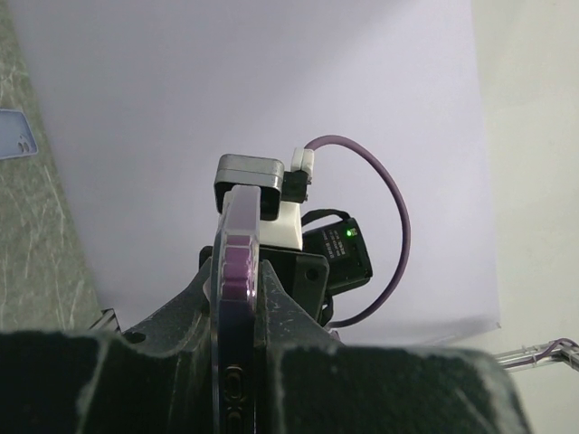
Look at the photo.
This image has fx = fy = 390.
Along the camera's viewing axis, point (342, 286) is 14 in out.
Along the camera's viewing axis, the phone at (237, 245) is 4 in out.
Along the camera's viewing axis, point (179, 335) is 3 in out.
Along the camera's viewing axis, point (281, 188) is 10 in out.
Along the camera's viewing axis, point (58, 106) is 29 in out.
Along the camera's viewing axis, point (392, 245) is 35 in out.
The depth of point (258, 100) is 30 in.
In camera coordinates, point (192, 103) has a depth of 30 in.
